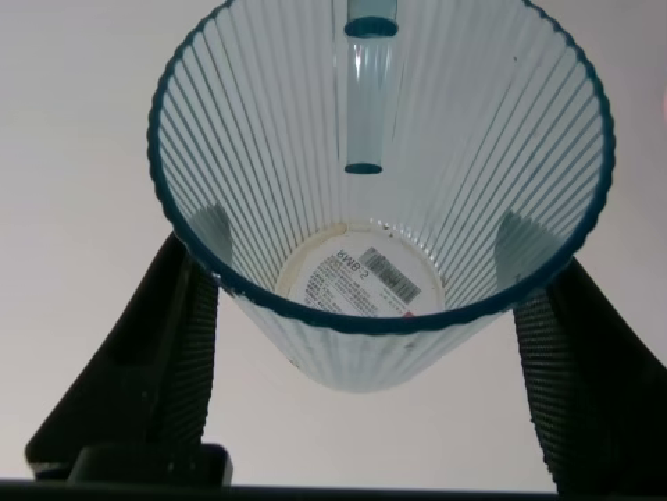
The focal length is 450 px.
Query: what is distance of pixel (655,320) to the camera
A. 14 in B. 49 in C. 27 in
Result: A
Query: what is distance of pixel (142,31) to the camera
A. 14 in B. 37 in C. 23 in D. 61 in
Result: A
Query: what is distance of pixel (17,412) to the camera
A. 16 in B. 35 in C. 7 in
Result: A
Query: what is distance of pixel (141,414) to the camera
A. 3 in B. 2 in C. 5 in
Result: A
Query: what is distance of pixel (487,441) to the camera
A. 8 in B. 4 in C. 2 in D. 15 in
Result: D
